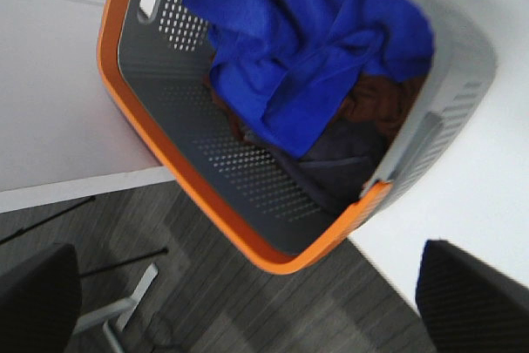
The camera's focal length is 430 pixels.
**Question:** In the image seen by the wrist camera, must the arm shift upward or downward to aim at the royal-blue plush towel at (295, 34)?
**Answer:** up

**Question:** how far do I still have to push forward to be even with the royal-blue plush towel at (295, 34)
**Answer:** 40.2 centimeters

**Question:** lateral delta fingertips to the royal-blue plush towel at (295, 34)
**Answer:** 5.9 centimeters to the right

